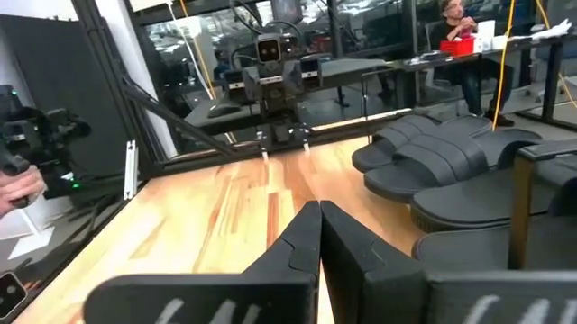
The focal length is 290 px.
The depth of the slides at pixel (451, 171) is 31.8 cm.
Of the spot at pixel (415, 27) and the spot at pixel (544, 119), the one with the larger depth is the spot at pixel (415, 27).
Out of the spot at pixel (328, 187) and the spot at pixel (41, 87), the one further from the camera is the spot at pixel (41, 87).
Seen from the camera, the spot at pixel (488, 145) lies at a depth of 34.9 cm.
The depth at the spot at pixel (480, 236) is 23.1 cm.
